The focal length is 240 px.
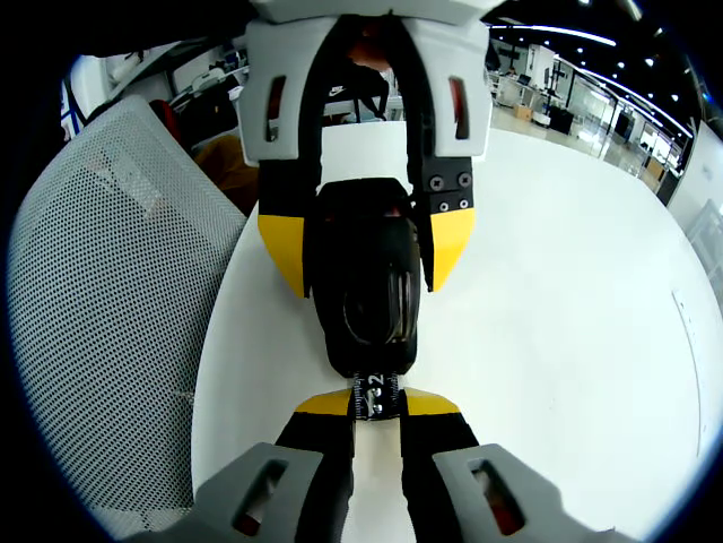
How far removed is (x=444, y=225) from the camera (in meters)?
0.10

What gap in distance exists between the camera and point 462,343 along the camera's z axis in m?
0.14

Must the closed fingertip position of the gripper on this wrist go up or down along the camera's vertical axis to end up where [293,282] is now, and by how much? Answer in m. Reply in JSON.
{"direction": "up", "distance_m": 0.060}

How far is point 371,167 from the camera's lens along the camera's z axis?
10.77 inches

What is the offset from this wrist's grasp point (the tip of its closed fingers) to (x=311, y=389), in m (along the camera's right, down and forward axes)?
(-0.039, 0.004, 0.003)

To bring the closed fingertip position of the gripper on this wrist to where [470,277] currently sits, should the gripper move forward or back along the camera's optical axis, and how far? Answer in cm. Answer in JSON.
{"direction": "forward", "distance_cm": 4.4}

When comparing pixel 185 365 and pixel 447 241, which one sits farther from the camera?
pixel 185 365

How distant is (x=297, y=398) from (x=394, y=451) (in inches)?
2.51

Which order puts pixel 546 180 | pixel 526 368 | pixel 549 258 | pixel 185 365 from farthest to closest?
pixel 546 180 → pixel 549 258 → pixel 185 365 → pixel 526 368

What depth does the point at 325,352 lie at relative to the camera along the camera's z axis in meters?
0.14

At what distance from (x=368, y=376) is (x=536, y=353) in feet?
0.38

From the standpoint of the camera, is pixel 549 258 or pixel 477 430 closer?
pixel 477 430

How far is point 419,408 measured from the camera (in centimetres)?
8.7

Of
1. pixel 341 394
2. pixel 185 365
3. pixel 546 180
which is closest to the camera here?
pixel 341 394

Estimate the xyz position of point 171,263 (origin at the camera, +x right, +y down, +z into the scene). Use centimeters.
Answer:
(-16.9, -1.4, 15.2)

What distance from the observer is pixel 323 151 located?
32.0 cm

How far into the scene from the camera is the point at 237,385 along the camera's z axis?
0.423 feet

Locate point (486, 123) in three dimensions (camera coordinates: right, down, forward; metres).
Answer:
(0.047, -0.063, 0.074)

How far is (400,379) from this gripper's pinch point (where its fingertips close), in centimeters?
1.5

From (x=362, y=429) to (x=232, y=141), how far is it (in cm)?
84.6

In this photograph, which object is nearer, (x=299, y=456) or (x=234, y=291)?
(x=299, y=456)

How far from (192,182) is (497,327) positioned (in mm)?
290

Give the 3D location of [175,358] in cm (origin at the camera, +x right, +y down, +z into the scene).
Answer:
(-15.6, 6.3, 13.8)

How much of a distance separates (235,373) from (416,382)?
11.7 centimetres

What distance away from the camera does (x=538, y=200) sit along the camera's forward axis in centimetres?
23.0

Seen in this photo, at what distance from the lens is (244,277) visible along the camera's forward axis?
18.2 cm

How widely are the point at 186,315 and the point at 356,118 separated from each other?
2.967 feet
